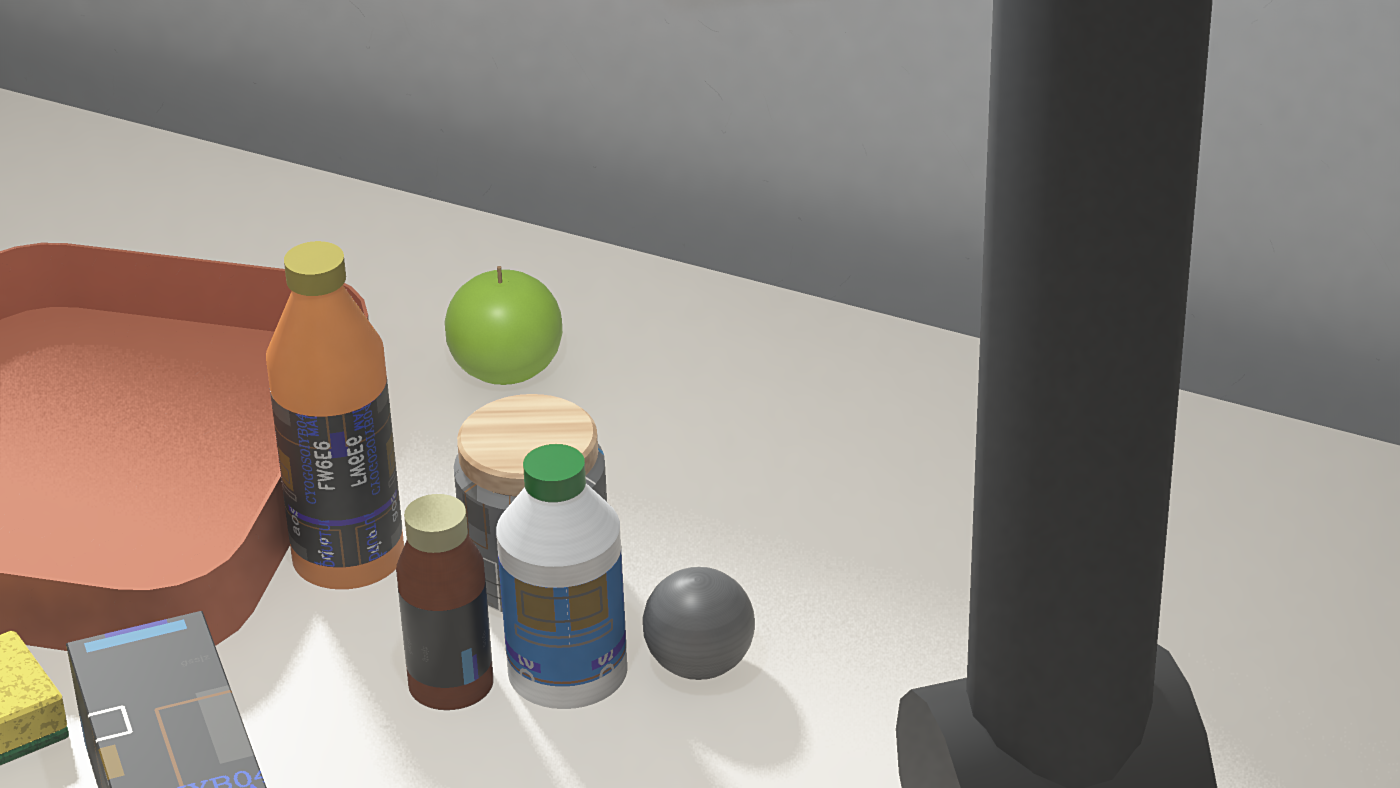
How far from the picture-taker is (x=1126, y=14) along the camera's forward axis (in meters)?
1.164

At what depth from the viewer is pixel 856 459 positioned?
1.804 m

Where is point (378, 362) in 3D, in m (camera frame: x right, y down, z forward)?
(-0.163, -0.016, 1.663)

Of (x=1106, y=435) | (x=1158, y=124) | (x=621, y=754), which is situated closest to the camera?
(x=1158, y=124)

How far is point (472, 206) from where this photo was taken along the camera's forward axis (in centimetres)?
211.3

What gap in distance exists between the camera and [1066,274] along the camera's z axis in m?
1.235

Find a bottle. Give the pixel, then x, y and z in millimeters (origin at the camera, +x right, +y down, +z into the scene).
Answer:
(333,428), at (-186, 18, 1663)

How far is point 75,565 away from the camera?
1742mm

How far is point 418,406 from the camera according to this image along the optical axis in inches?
73.03

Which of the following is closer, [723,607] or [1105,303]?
[1105,303]

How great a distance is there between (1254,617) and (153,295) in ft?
2.202

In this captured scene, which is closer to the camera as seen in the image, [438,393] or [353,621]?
[353,621]

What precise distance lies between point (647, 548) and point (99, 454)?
1.045 feet

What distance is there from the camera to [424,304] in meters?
1.937

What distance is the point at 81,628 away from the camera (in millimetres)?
1678

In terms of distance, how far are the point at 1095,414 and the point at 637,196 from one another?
0.805 meters

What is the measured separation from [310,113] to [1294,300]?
0.663 meters

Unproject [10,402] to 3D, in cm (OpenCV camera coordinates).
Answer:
(-39.2, 0.5, 186.4)
